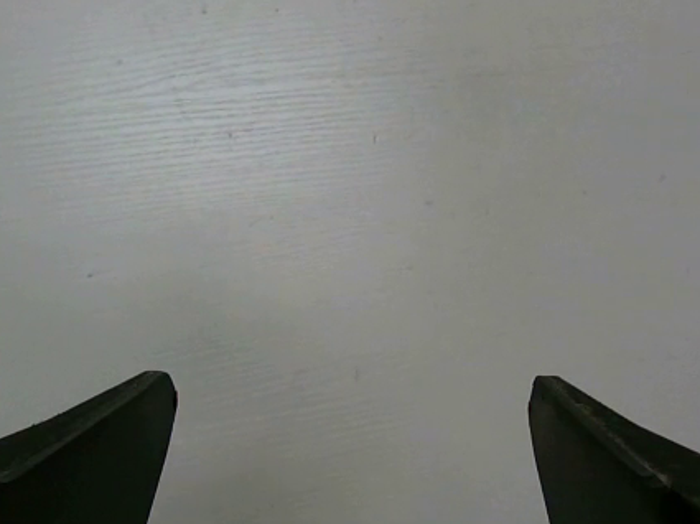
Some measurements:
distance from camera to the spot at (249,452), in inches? 15.6 inches.
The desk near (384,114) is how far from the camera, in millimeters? 419 millimeters.
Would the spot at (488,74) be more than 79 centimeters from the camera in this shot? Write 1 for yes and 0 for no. 0
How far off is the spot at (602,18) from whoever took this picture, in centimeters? 45.8 centimeters.
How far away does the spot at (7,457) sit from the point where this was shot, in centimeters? 9.3 centimeters.
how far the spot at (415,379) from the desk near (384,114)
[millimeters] 173 millimeters.
